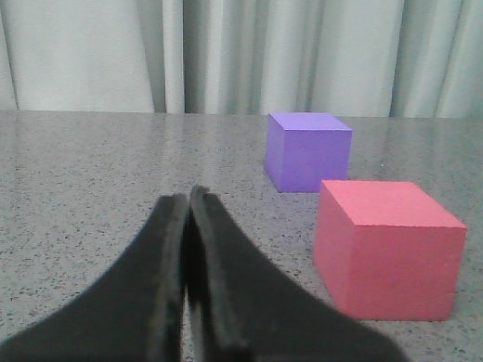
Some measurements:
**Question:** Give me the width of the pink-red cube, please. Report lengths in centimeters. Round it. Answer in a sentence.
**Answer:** My estimate is 9 cm.

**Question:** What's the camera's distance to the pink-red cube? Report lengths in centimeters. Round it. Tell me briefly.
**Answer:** Maybe 24 cm.

